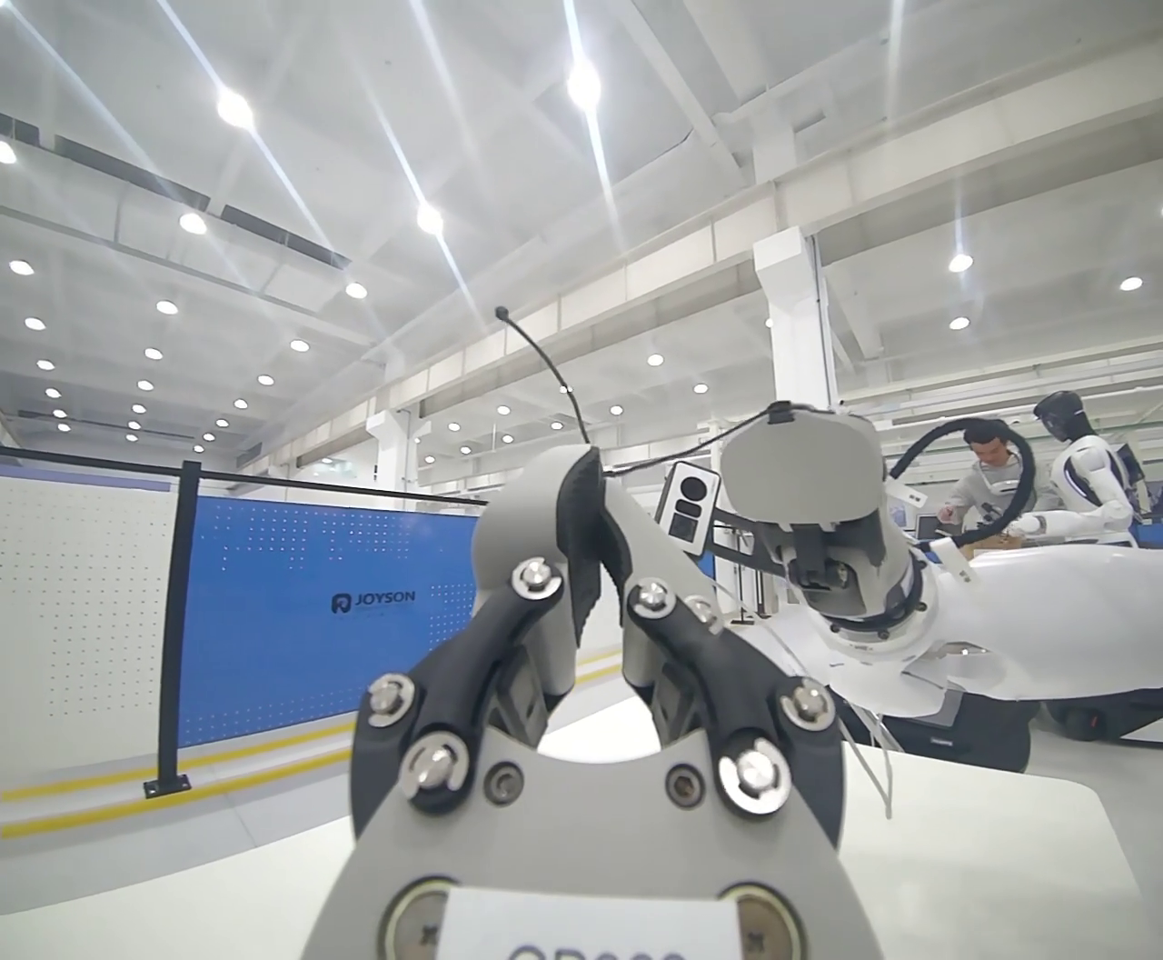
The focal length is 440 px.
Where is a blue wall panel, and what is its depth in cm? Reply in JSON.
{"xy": [274, 581], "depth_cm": 170.2}
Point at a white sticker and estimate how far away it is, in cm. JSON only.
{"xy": [589, 935], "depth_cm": 4.4}
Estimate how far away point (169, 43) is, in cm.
241.7
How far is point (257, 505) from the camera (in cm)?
167.9
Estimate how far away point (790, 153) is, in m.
3.277
